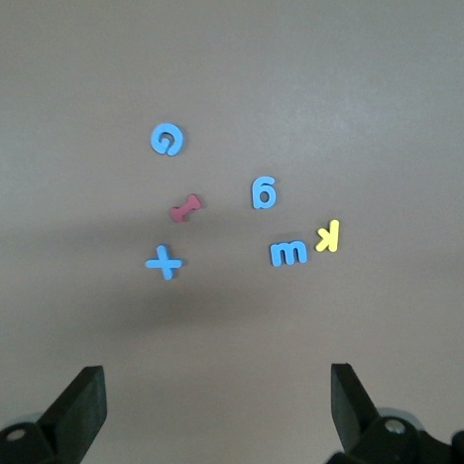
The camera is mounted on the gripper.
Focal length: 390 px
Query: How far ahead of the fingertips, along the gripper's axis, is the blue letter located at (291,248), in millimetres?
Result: about 242 millimetres
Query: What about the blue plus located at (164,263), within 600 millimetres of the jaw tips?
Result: yes
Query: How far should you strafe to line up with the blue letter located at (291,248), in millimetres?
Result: 63 millimetres right
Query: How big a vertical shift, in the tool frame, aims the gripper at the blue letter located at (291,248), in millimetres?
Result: 13 millimetres up
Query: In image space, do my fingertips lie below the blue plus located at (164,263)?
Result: yes
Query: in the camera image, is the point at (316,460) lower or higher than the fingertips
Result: lower
